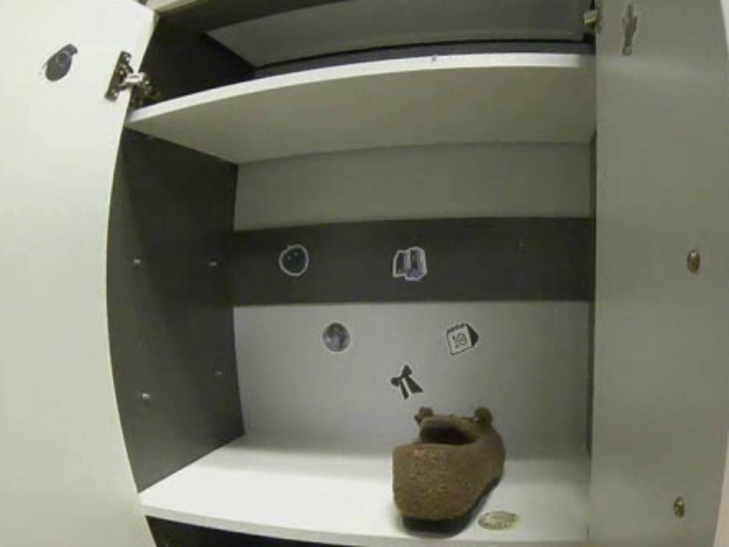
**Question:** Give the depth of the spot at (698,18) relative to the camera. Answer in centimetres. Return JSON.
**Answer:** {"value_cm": 13.8}

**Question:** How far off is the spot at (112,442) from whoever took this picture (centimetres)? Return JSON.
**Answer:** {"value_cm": 46.2}

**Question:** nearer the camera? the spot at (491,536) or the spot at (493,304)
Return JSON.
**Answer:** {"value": "spot at (491,536)"}

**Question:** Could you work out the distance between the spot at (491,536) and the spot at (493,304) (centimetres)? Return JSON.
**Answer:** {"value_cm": 36.1}

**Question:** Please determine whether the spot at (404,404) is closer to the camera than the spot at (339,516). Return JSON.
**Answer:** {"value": false}

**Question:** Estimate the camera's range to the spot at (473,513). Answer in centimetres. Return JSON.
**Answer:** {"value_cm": 43.5}

